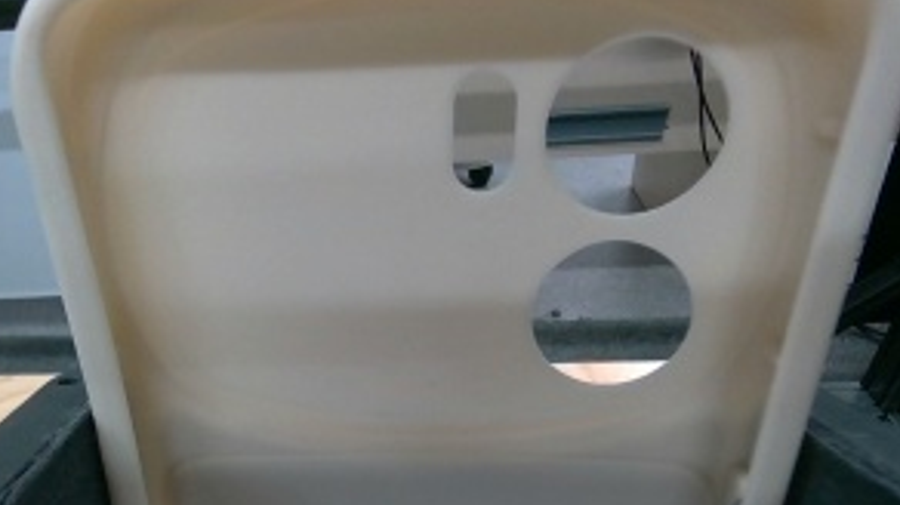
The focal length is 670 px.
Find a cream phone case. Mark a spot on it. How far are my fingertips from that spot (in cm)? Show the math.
Where the fingertips would meet: at (409, 389), depth ≈ 11.2 cm
Cream phone case: at (445, 444), depth ≈ 7.7 cm
Ahead = object depth - fingertip depth = 7.7 - 11.2 = -3.5 cm
Right of the fingertips ≈ 0.1 cm
Down from the fingertips ≈ 0.4 cm
Distance = √(ahead² + right² + down²) = √((-3.5)² + 0.1² + 0.4²) = 3.5 cm
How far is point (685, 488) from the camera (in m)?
0.077
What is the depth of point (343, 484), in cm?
8.0
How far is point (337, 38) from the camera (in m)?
0.062
